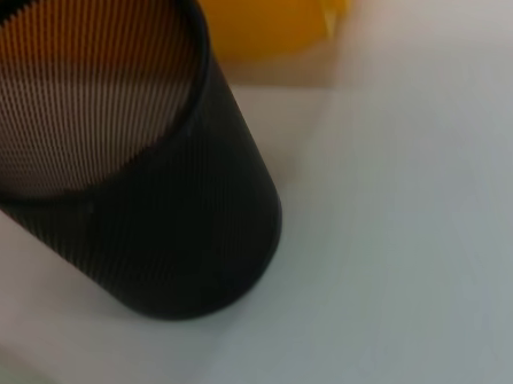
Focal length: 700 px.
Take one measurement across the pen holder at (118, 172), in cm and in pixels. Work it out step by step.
Actual span ≈ 7.8 cm
Edges: (45, 243), (205, 21)
Span in the image = √((205 - 45)² + (243 - 21)²) = 274 px
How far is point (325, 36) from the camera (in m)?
0.278
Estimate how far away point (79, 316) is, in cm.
28.2
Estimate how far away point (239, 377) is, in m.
0.257
